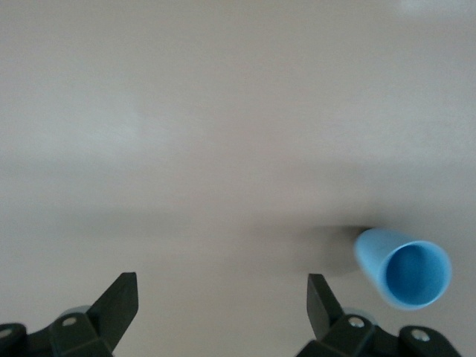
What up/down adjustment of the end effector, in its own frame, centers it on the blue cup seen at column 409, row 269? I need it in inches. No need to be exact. Go 3 in down.
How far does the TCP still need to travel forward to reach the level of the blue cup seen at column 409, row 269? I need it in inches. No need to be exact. Roughly 8 in ahead of the tips.
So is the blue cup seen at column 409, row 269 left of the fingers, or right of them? Right!
